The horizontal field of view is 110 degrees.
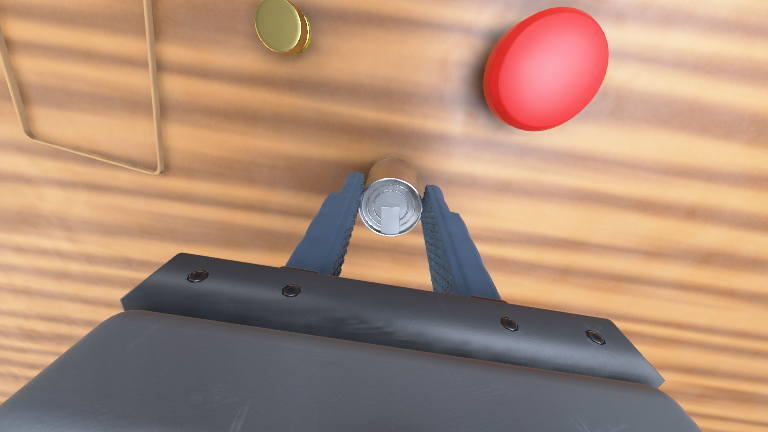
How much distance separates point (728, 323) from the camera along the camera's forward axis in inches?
12.35

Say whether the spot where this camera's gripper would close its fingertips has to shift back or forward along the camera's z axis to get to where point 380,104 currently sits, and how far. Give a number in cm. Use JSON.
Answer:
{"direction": "forward", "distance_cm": 2.6}

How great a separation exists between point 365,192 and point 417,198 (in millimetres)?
38

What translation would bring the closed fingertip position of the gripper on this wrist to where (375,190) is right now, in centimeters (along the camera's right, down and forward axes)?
(-1.3, -0.2, -0.7)

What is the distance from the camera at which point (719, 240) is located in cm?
27.0

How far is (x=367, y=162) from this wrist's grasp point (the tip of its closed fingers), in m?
0.063

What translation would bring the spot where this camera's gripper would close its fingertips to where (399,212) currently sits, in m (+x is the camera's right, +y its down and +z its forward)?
(0.005, 0.014, -0.003)

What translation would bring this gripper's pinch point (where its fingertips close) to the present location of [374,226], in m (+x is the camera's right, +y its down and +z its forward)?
(-0.014, 0.025, 0.006)

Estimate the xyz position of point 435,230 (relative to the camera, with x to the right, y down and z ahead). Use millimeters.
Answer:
(28, 8, 150)

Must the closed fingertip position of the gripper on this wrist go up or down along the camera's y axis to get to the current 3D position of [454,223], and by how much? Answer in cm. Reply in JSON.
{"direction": "down", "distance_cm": 2.1}

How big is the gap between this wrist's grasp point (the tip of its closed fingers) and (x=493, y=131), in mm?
109

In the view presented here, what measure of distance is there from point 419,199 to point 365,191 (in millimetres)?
39

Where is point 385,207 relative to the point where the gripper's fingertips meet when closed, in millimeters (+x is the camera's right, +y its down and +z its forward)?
(-6, 11, -4)

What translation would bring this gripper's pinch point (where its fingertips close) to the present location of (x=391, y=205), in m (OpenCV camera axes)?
(-0.001, 0.009, -0.003)

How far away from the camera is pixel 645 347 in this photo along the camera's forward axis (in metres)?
0.338

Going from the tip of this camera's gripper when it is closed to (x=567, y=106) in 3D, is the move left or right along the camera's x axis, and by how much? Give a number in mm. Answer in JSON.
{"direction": "right", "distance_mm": 118}

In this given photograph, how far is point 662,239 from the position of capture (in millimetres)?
273

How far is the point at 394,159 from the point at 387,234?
0.231 feet

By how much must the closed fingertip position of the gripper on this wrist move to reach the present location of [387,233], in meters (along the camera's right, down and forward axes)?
(-0.004, 0.031, 0.005)

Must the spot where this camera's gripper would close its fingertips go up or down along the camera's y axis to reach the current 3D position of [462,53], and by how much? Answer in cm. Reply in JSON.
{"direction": "up", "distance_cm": 11.0}
